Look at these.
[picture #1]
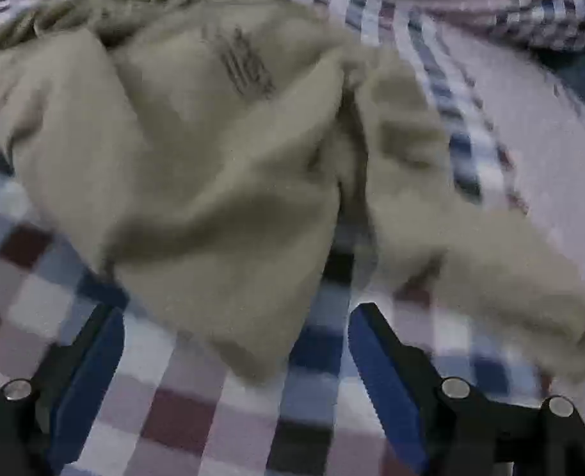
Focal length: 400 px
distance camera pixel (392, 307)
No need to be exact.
Roughly 23 centimetres from the viewpoint.
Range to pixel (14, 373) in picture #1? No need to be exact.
Approximately 16 centimetres.
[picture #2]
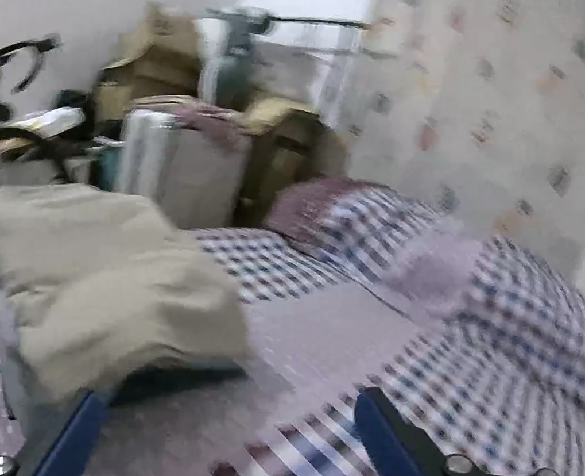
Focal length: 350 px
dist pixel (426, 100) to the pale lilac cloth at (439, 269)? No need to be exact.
Roughly 84 centimetres in a straight line.
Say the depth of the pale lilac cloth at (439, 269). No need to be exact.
I'd estimate 89 centimetres.
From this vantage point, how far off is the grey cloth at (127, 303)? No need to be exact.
It's roughly 30 centimetres from the lens.
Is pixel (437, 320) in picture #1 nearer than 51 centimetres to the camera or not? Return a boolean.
true
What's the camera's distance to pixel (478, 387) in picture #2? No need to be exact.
Its depth is about 63 centimetres.
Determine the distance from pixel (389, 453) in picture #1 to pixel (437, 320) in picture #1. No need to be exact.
Roughly 9 centimetres.
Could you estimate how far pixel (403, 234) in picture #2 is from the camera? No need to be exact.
Maybe 101 centimetres.
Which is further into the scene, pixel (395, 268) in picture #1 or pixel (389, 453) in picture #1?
Pixel (395, 268) in picture #1 is farther.
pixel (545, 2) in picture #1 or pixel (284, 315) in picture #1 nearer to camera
Pretty sure it's pixel (284, 315) in picture #1.
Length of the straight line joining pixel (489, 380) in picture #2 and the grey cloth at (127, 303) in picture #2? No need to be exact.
The distance is about 76 centimetres.
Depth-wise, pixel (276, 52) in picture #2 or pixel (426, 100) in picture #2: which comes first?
The nearer one is pixel (426, 100) in picture #2.
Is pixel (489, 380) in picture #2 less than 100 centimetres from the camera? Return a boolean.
true
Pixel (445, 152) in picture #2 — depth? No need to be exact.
133 centimetres.
